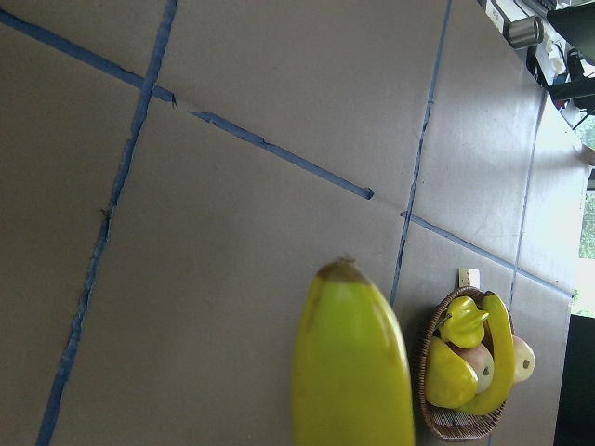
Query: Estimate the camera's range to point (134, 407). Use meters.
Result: That's 0.359 meters.
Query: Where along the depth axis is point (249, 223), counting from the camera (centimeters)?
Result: Approximately 43.0 centimeters.
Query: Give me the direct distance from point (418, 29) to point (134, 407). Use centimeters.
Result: They're about 58.8 centimeters apart.
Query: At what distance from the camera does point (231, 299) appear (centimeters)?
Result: I'd say 42.0 centimeters.
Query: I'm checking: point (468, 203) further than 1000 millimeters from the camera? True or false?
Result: false
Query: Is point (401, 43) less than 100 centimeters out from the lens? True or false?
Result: true
